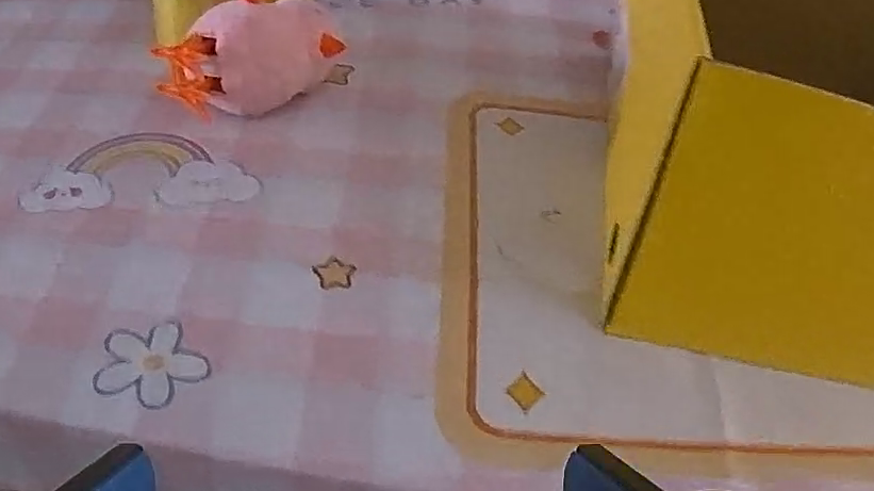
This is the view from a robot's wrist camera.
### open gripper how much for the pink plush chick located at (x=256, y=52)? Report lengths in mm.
55 millimetres

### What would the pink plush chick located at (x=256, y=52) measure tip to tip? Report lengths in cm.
8.2 centimetres end to end.

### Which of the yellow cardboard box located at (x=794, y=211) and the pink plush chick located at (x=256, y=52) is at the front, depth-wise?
That would be the yellow cardboard box.

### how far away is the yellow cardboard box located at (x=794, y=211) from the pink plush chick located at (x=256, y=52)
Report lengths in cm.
Approximately 23.2 centimetres.

